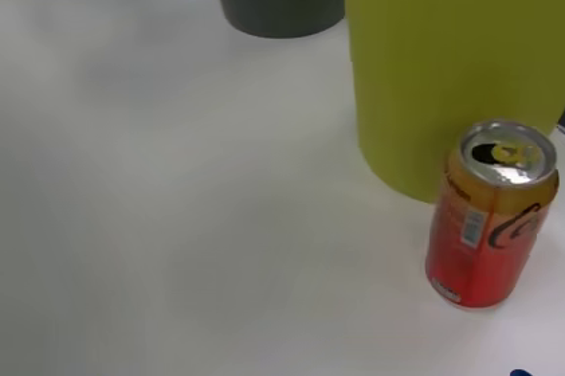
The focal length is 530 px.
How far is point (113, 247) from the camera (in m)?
0.42
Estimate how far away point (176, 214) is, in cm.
44.8
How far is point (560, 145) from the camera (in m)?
0.48
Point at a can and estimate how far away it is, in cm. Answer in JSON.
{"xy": [490, 231], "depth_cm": 29.9}
